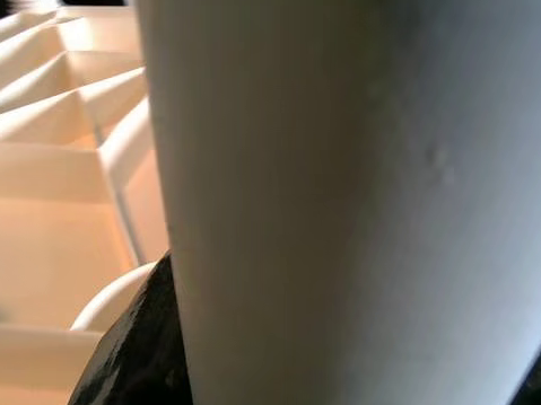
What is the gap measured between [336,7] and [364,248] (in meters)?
0.025

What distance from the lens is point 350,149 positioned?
0.151ft

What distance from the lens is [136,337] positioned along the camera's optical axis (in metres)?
0.062

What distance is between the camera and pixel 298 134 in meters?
0.047

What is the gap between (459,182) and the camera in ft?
0.152

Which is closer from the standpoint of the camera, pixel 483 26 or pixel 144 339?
pixel 483 26

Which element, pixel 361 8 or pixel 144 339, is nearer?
pixel 361 8

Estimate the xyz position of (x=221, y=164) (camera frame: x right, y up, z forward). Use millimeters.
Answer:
(-6, 4, 52)

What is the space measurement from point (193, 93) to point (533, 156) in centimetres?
3.7

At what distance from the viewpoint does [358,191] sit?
48 mm

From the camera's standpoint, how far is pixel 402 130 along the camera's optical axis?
4.4 centimetres

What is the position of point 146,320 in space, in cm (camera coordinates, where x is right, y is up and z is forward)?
(-1.7, -1.7, 6.4)

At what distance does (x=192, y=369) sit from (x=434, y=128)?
43 mm

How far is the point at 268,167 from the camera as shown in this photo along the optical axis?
0.049 metres

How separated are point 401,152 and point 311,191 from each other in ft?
0.033

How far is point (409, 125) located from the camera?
0.044 m

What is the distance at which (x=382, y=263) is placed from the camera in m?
0.051

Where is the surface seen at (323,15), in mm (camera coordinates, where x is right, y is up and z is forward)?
(5, 17, 41)

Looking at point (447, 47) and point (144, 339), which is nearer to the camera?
point (447, 47)
